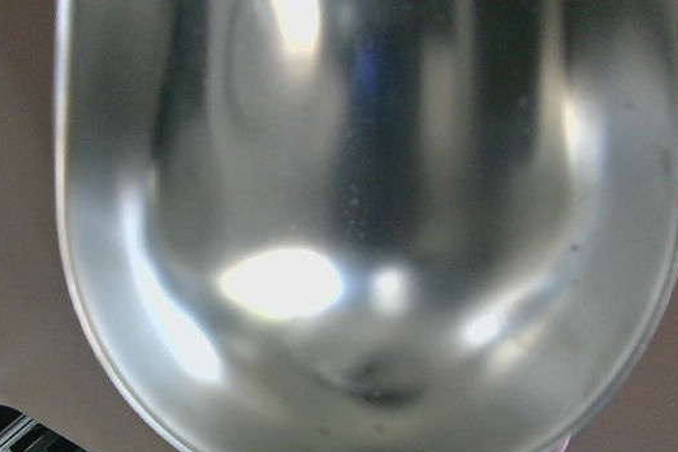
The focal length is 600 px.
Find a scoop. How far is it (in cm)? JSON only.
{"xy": [372, 235], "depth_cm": 13.4}
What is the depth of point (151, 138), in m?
0.140
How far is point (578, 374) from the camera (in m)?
0.126
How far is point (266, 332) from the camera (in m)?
0.132
